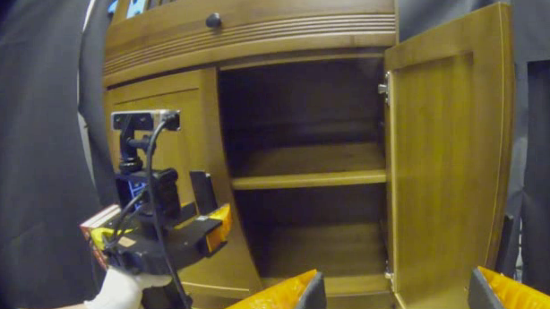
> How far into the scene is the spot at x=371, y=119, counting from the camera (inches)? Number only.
30.8
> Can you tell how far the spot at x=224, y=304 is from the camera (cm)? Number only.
62.1
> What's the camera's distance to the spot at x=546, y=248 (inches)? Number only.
23.3
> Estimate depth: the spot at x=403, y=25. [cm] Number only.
84.2
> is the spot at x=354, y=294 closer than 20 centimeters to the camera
no
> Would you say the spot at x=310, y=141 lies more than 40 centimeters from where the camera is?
yes
